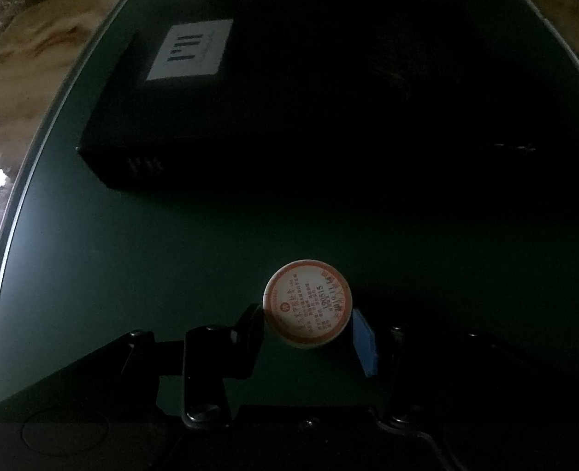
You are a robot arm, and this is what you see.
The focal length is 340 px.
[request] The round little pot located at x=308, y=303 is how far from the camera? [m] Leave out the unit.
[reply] 0.142
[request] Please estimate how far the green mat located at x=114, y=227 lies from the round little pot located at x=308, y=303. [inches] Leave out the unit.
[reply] 5.5
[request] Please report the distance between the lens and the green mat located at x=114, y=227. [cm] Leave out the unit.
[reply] 20.3
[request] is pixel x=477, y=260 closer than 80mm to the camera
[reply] nope
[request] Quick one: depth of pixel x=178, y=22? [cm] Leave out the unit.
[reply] 21.3
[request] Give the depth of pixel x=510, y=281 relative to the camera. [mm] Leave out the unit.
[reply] 174
